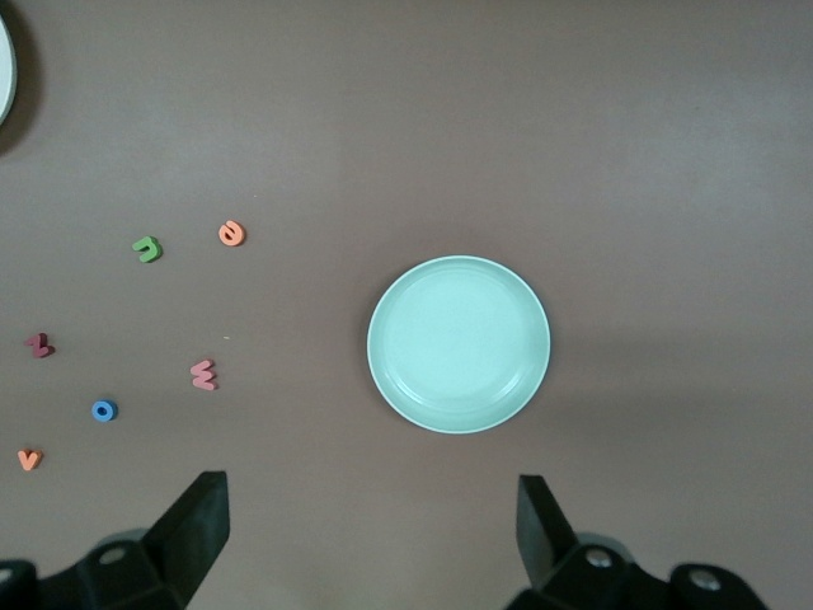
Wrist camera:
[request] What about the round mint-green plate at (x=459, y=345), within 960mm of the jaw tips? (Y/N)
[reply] Y.
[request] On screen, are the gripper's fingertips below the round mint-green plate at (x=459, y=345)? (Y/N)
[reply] Y.
